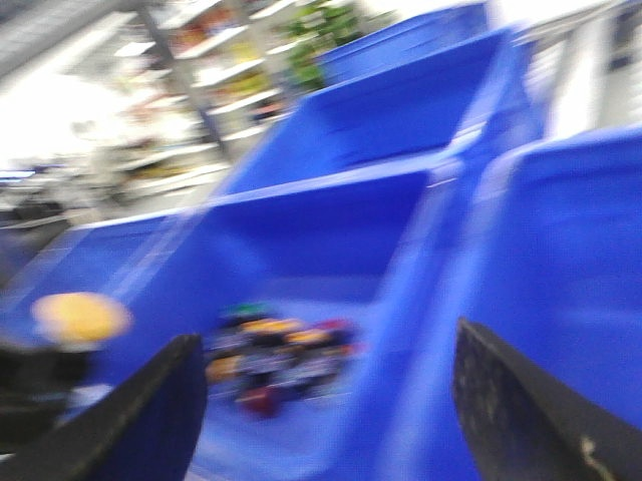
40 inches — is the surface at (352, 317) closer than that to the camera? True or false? True
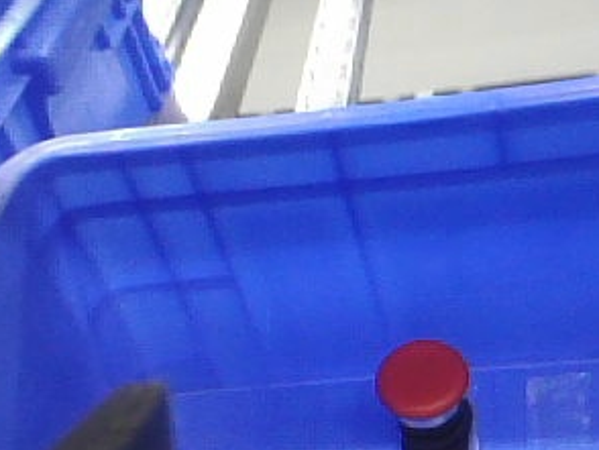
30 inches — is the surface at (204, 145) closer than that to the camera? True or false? True
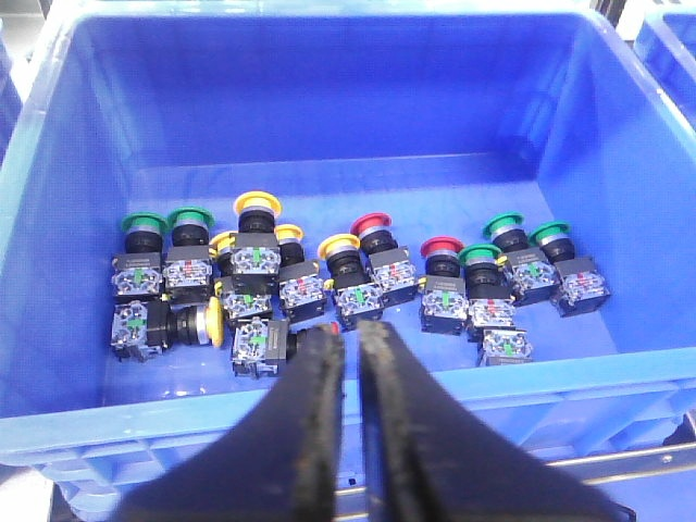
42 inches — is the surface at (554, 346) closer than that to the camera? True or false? True
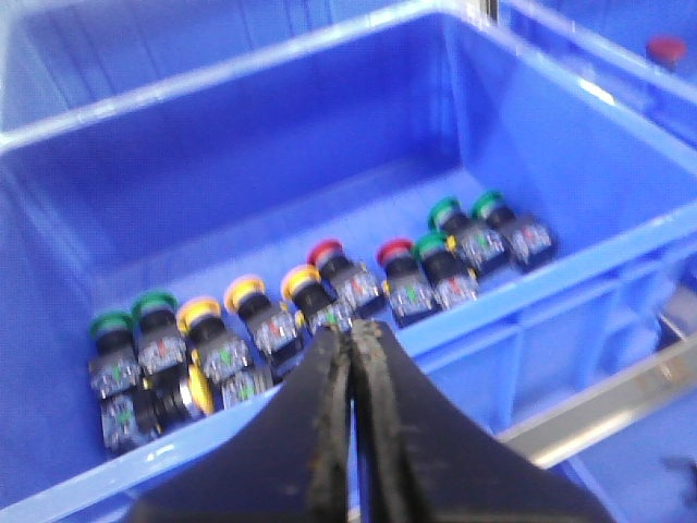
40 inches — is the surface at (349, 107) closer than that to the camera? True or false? True
